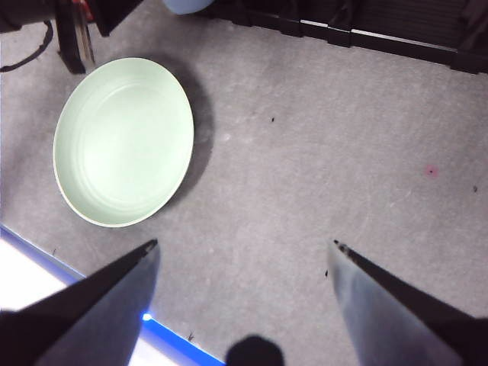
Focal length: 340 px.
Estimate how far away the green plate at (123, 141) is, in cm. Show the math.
Real size ≈ 20.0 cm
Opposite edges: (123, 58), (123, 226)
Apparent size = 226 − 58 = 168 px
Depth = focal length × real size ÷ apparent size = 340 × 20.0 ÷ 168 = 40.5 cm
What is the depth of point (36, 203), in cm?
47.0
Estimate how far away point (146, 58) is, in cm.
43.4
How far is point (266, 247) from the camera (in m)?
0.354
